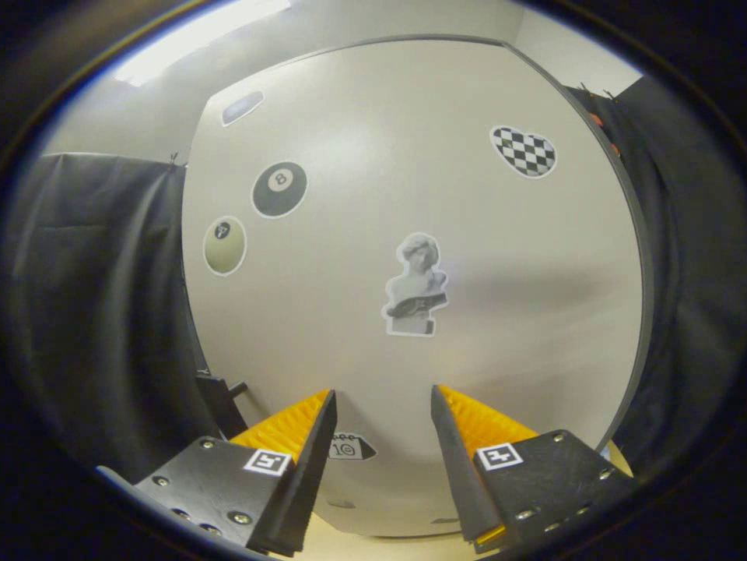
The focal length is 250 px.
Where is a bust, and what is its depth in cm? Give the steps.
Pixel: (416, 287)
Endpoints: (388, 281), (445, 289)
Size in pixels = √((445 - 388)² + (289 - 281)²) = 58 px
True size ≈ 3.0 cm
Depth = focal length × true size / size in pixels = 250 × 3.0 / 58 = 12.9 cm
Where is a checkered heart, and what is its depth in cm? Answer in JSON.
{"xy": [524, 151], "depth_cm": 11.8}
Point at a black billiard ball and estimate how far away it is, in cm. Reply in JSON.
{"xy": [279, 189], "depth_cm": 13.2}
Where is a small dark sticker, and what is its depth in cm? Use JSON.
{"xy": [350, 447], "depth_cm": 14.3}
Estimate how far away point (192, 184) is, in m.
0.14
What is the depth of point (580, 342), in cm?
12.3
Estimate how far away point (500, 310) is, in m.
0.13
